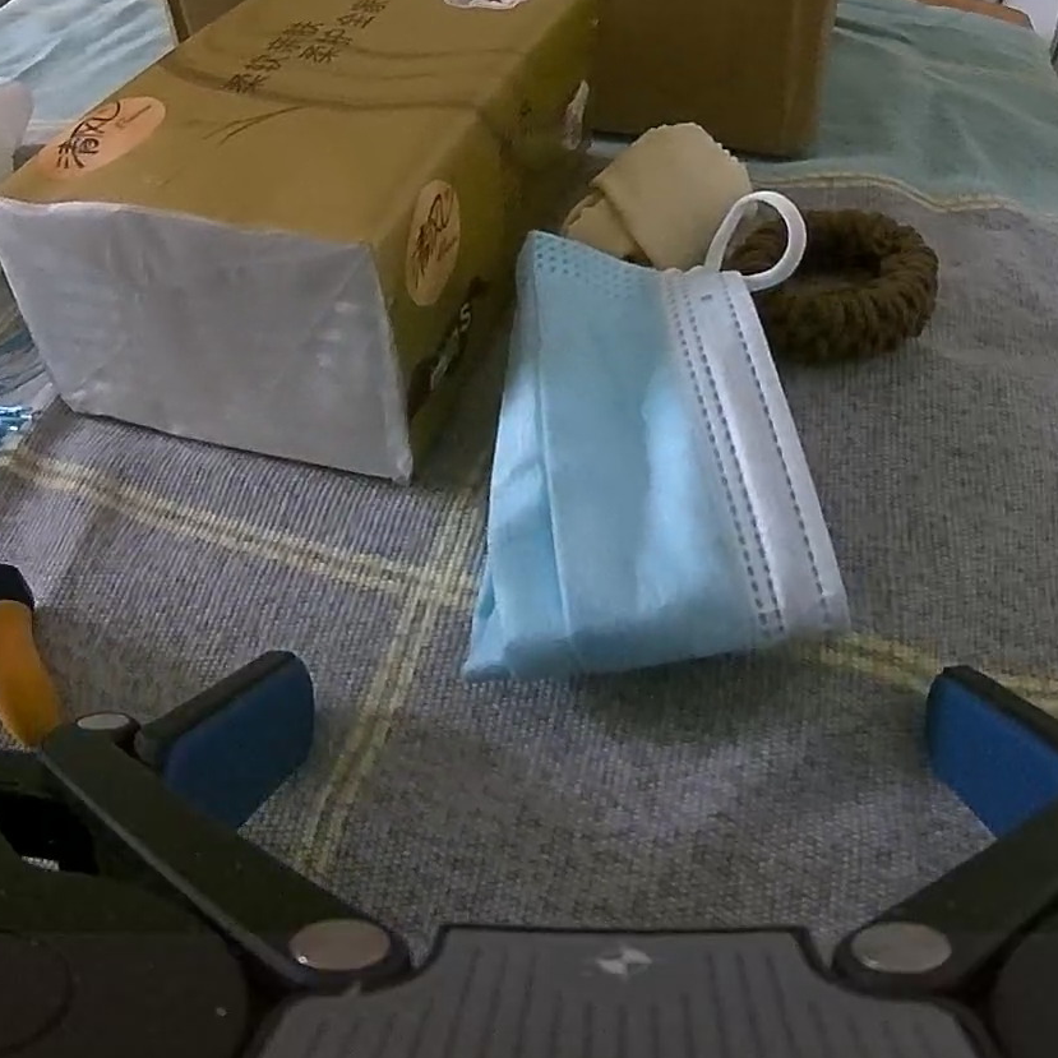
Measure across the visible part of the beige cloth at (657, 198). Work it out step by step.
Real span ≈ 2.9 cm
Edge pixels: (608, 165), (713, 235)
Span in pixels = √((713 - 608)² + (235 - 165)²) = 126 px
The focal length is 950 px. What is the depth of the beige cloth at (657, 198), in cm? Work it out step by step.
Depth = focal length · real span / span in pixels = 950 · 2.9 / 126 = 21.9 cm
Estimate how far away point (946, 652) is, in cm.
15.7
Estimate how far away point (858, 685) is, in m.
0.153
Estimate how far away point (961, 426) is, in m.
0.192
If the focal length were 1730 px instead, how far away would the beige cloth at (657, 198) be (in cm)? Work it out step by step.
Depth = focal length · real span / span in pixels = 1730 · 2.9 / 126 = 39.8 cm
